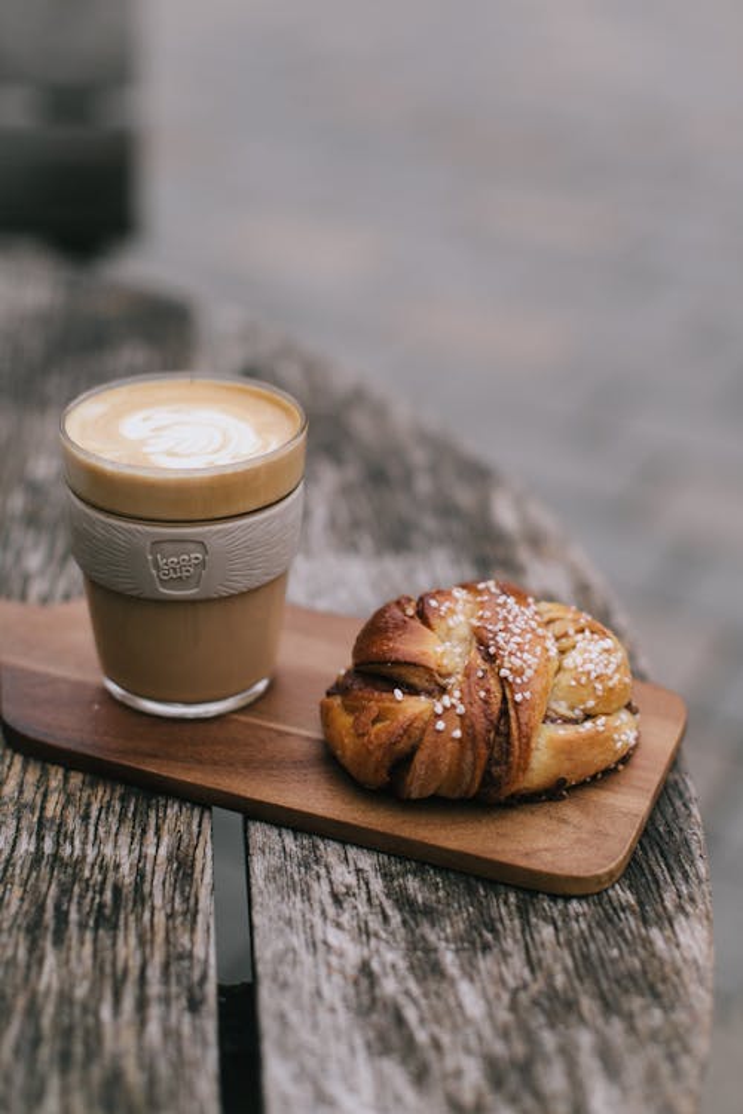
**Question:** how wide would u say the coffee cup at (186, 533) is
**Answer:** 7.9 centimeters

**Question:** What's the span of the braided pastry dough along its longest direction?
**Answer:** 10.3 centimeters

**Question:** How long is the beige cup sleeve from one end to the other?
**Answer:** 7.6 centimeters

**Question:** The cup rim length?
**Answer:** 8.4 centimeters

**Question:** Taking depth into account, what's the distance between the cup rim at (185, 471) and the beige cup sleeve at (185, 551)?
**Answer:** 2.9 centimeters

